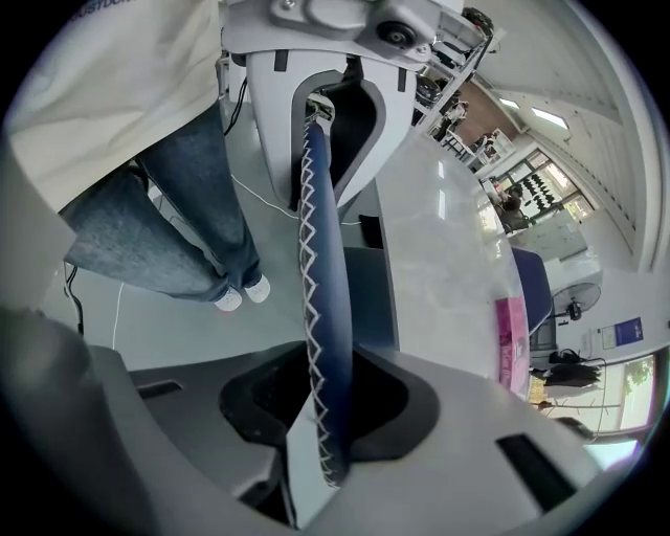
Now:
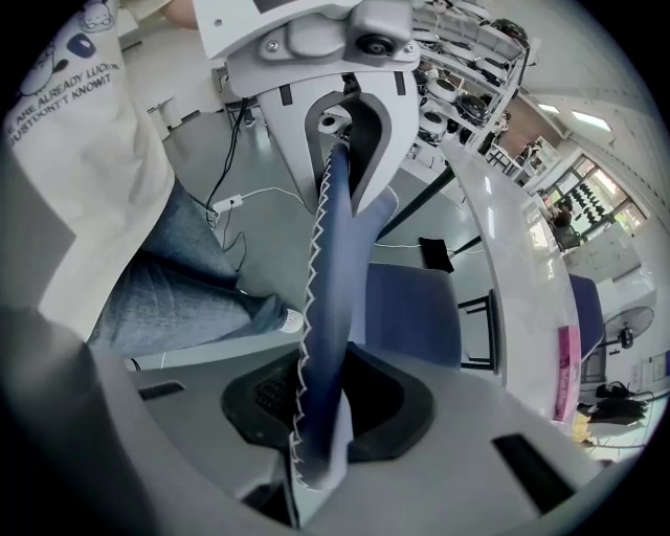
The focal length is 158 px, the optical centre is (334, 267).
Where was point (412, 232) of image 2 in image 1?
[351, 210]
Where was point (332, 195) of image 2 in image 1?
moved
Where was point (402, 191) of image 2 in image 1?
hidden
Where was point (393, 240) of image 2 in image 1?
hidden
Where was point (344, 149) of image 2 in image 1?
moved
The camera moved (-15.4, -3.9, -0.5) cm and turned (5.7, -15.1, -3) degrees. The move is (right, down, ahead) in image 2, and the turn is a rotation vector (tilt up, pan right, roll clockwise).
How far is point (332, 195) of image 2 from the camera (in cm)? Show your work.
Match in image 1: it moved, so can't triangulate
Estimated depth ~ 10.8 cm
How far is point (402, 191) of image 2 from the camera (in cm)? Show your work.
Match in image 1: hidden, so can't triangulate
Estimated depth ~ 135.9 cm
